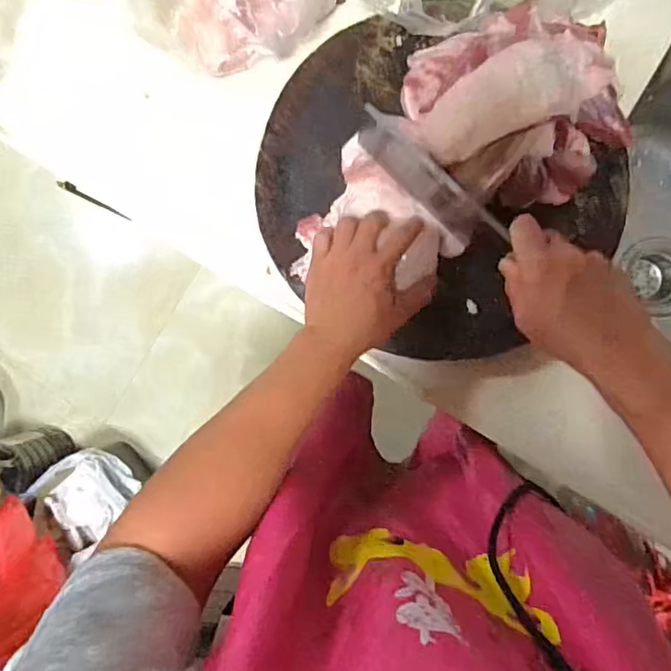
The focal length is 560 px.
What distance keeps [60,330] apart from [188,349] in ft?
1.210

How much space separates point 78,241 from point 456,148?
1.279m

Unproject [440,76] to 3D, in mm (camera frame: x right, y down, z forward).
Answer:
(97, -242, 515)

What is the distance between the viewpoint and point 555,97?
0.464m

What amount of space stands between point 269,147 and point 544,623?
1.537ft

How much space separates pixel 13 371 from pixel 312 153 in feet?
4.303

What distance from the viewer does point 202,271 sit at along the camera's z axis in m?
1.446

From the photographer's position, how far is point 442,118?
482 mm

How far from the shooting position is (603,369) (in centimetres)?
39.4

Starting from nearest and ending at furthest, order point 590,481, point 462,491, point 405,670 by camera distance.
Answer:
point 405,670, point 462,491, point 590,481

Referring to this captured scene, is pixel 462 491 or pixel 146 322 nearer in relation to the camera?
pixel 462 491

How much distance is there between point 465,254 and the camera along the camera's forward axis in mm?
562

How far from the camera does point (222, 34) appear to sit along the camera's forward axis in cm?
57.9

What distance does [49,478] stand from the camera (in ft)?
4.119

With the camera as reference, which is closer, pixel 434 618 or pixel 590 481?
pixel 434 618

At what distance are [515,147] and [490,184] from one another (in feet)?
0.122

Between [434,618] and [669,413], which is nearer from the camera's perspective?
[434,618]

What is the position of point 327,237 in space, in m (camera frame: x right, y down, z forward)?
(-0.009, -0.094, 0.531)

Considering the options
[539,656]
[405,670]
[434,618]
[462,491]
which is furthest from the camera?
[462,491]

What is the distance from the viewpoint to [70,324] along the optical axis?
59.48 inches

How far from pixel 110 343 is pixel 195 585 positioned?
1.235m

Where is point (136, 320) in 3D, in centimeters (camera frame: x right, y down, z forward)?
(-53.2, -4.2, 148.1)

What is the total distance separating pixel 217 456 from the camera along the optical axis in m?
0.424
